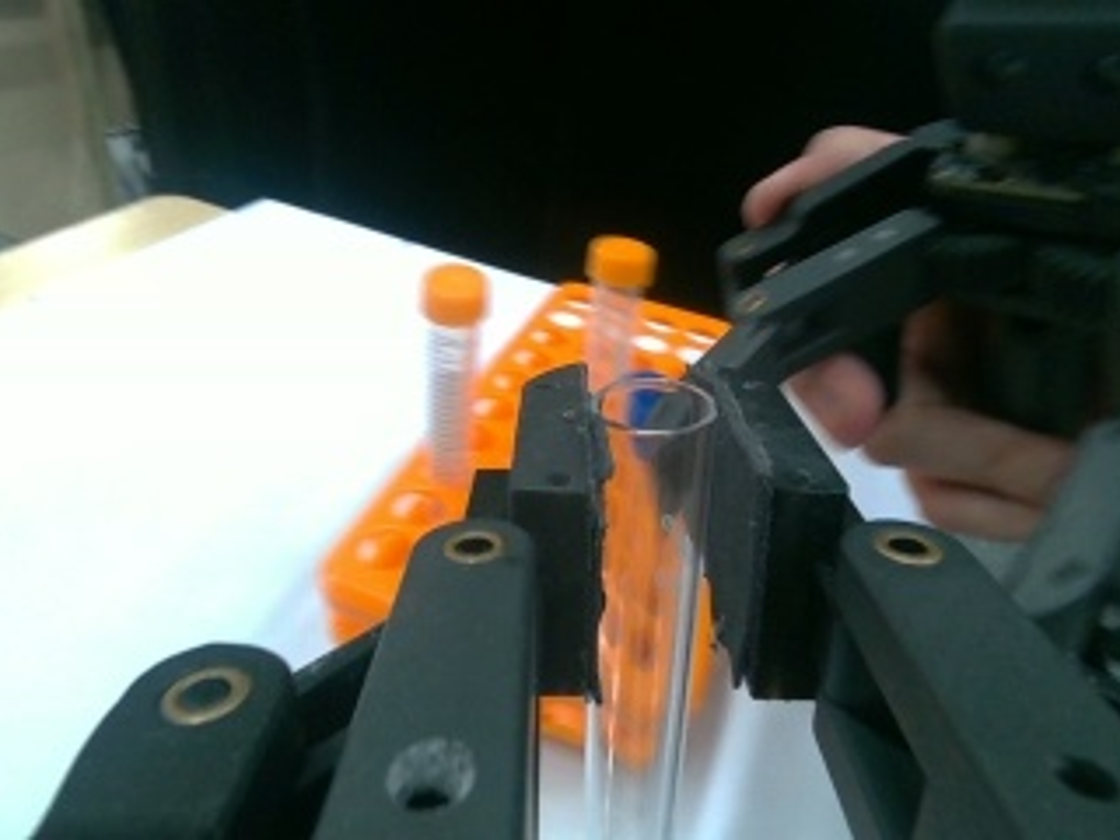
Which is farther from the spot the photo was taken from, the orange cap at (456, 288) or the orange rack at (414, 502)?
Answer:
the orange rack
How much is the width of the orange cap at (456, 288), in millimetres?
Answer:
roughly 18 millimetres
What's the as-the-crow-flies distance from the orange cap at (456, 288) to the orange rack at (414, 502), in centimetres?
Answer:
roughly 8.3 centimetres
